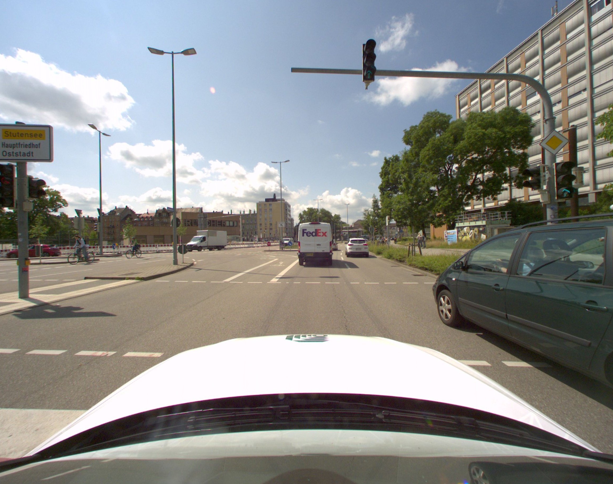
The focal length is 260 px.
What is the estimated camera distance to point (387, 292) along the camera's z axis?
7.48 metres

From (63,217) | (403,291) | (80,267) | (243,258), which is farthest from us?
(63,217)

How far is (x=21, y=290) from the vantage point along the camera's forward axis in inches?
310

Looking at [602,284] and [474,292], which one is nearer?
[602,284]

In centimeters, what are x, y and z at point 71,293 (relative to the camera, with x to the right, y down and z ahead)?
(-665, 143, 719)

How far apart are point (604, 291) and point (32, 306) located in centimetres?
960

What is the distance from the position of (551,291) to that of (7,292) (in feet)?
40.4

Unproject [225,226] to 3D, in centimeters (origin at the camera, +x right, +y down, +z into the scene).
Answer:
(-1843, -345, 5773)

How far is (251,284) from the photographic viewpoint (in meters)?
8.77

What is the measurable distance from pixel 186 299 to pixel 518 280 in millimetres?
6716

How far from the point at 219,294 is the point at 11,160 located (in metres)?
6.41

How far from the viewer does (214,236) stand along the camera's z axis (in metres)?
38.5

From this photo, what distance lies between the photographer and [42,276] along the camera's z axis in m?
11.1

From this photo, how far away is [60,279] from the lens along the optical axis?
10.1 meters

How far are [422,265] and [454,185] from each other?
1069 inches

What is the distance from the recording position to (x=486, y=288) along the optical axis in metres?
3.52

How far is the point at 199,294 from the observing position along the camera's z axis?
729cm

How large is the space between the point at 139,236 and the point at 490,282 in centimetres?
5514

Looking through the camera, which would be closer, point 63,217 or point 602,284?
point 602,284

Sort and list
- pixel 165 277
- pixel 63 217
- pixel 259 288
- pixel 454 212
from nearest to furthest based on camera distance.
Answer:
pixel 259 288, pixel 165 277, pixel 454 212, pixel 63 217

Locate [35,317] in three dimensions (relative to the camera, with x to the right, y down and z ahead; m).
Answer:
(-5.39, 1.48, 5.06)

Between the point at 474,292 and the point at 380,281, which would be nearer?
the point at 474,292

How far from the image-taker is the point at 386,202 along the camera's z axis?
137ft
